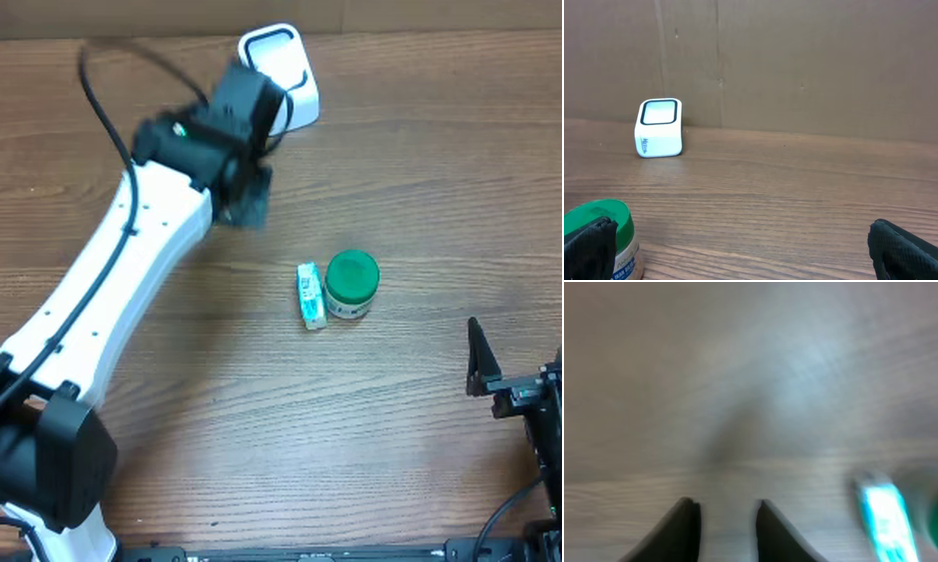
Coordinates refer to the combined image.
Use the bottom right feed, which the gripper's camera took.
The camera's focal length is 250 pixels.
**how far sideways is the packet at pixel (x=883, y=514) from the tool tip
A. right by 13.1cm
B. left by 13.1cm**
A

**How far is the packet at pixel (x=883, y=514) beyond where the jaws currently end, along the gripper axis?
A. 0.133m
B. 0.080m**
B

